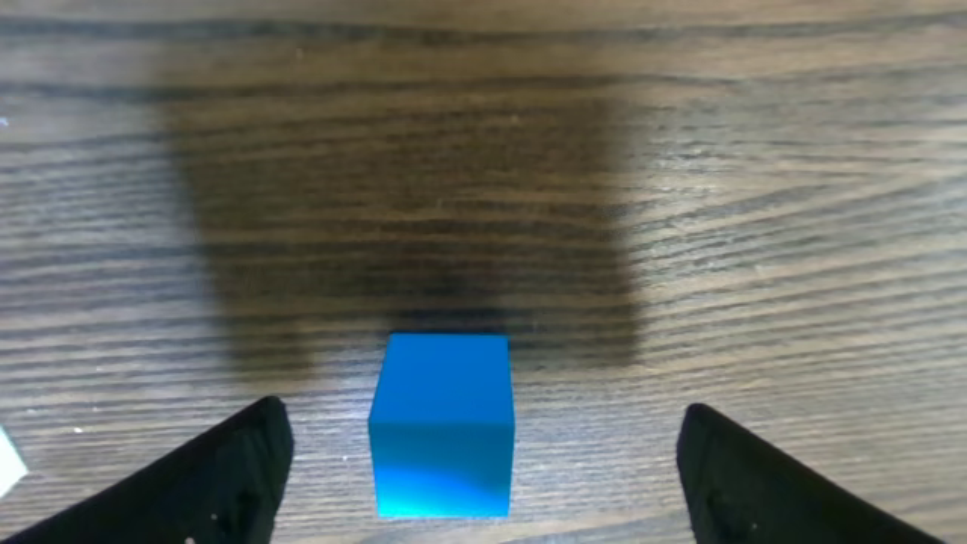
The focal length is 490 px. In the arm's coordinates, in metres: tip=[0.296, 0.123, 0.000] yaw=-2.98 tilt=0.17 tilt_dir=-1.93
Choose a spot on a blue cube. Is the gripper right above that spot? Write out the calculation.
Blue cube: at (443, 426)
Where the gripper would land: (486, 423)
Offset right in the image ≈ -0.007 m
Offset up in the image ≈ 0.008 m
Image right, in the arm's axes = (cos(yaw), sin(yaw)) = (cos(-2.98), sin(-2.98)) = (-0.987, -0.161)
Image up, in the arm's axes = (-sin(yaw), cos(yaw)) = (0.161, -0.987)
Move = offset right · image right + offset up · image up = -0.007 · (-0.987, -0.161) + 0.008 · (0.161, -0.987) = (0.008, -0.007) m
New position = tip + move = (0.296, 0.123) + (0.008, -0.007) = (0.304, 0.116) m
Distance to move = √(0.008² + (-0.007)²) = 0.011 m
Lined up (within 0.02 m)? 0.011 < 0.02, so yes
